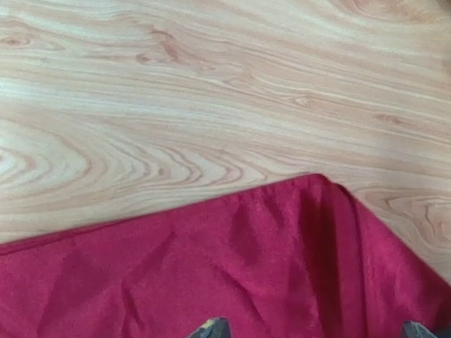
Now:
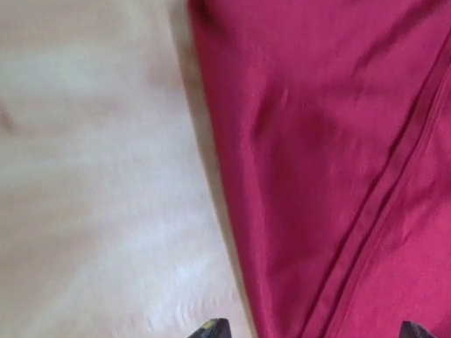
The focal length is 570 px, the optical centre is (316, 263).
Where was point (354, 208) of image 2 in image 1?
out of view
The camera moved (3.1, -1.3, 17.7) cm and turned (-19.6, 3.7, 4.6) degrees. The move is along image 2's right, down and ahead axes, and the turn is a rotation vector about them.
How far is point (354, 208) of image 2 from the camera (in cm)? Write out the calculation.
In image 1: out of view, so can't triangulate
Depth by eye ≈ 30.6 cm
